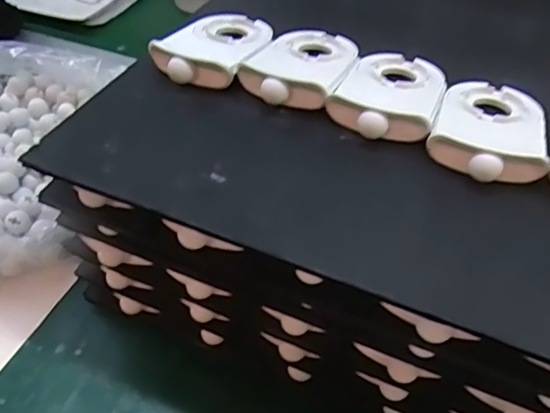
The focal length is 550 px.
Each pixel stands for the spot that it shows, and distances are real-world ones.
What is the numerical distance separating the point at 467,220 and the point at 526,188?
0.149 ft

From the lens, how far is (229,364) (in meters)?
0.345

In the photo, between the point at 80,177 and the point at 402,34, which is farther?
the point at 402,34

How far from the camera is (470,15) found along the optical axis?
1.308 ft

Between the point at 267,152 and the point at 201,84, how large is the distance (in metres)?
0.075

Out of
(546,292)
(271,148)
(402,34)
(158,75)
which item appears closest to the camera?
(546,292)

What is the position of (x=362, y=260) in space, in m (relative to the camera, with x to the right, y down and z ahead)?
(0.038, 0.023, 0.238)

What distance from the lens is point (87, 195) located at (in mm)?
288

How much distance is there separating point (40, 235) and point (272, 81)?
0.187 meters

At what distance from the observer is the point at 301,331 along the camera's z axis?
11.73 inches

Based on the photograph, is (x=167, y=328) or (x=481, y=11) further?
(x=481, y=11)

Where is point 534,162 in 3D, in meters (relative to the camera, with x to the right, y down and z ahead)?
(0.129, -0.022, 0.273)

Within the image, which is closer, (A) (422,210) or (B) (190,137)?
(A) (422,210)

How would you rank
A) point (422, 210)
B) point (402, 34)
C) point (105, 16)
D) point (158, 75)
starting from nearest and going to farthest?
point (422, 210) → point (158, 75) → point (402, 34) → point (105, 16)

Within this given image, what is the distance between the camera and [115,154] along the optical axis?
287 millimetres

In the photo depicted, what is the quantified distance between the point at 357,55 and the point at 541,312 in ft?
0.640

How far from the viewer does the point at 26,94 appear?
48.2 cm

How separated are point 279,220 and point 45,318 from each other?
0.210 metres

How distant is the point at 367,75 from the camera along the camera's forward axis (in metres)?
0.330

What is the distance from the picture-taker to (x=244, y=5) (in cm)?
40.6

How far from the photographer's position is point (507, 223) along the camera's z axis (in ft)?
0.835

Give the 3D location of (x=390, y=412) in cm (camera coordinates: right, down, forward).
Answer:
(6.7, 12.0, 32.1)

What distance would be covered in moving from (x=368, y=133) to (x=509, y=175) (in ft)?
0.241
